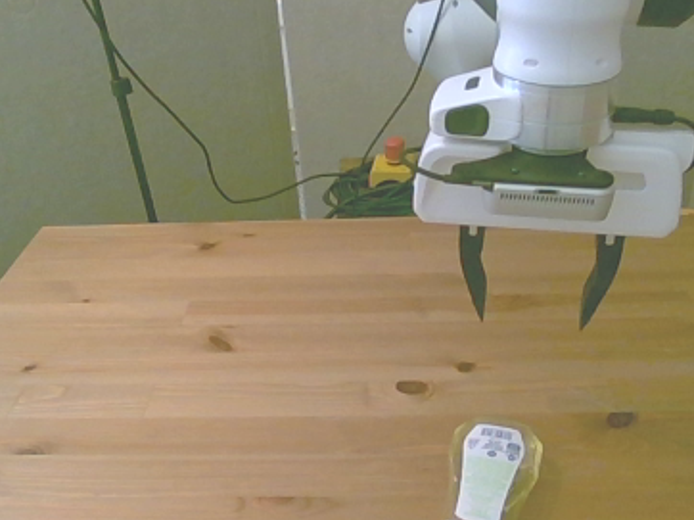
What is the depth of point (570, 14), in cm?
46.6
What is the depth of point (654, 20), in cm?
55.8
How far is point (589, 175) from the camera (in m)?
0.552
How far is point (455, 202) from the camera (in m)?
0.582
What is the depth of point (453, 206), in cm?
58.4
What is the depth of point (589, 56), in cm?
48.5
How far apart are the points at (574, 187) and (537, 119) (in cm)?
7.3
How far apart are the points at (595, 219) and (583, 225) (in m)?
0.010
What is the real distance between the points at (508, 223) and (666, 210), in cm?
11.4
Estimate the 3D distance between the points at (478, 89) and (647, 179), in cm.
13.7
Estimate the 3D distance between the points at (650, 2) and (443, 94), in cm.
16.0
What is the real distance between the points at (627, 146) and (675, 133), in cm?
3.6
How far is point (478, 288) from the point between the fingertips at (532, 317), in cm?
5.8
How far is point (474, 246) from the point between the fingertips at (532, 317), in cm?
9.1
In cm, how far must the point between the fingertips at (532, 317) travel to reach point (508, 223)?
10.6
